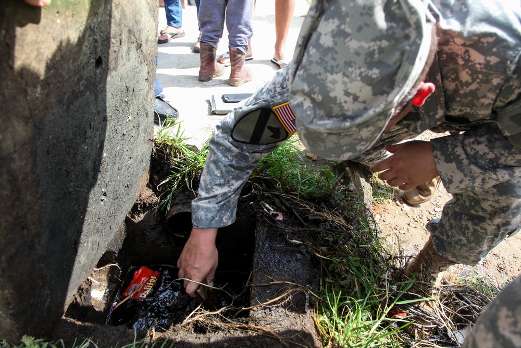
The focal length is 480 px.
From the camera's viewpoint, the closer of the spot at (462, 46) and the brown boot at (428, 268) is the spot at (462, 46).
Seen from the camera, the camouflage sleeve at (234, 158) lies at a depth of 125 centimeters.
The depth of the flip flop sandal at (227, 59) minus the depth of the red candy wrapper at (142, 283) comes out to 92 centimeters.
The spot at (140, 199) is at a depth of 147 centimeters.
